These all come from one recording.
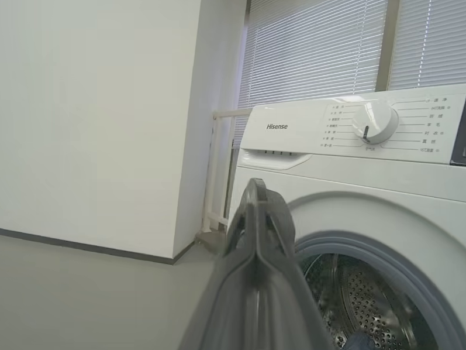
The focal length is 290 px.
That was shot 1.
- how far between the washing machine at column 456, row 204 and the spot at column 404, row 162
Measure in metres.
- Roughly 0.06 m.
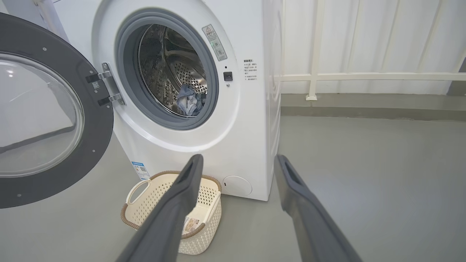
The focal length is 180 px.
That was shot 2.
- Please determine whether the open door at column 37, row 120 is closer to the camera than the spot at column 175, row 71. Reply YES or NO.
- YES.
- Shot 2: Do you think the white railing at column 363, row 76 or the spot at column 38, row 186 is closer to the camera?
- It looks like the spot at column 38, row 186 is nearer.
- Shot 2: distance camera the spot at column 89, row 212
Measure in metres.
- The depth is 0.68 m.
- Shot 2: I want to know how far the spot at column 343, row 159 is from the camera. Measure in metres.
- The camera is 0.76 m from the spot at column 343, row 159.
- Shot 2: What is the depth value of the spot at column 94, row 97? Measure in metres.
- Looks like 0.50 m.
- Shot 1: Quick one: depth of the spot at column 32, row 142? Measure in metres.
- That's 1.61 m.
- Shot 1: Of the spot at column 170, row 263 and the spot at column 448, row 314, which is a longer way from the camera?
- The spot at column 170, row 263 is more distant.
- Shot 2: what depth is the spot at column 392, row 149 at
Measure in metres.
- Its depth is about 0.77 m.
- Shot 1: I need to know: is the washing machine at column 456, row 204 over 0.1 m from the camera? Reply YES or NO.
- YES.
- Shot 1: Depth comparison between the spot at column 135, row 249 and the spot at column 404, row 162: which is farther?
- The spot at column 135, row 249, I'd say.
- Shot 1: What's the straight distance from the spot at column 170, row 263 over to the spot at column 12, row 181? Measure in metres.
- Just about 0.99 m.
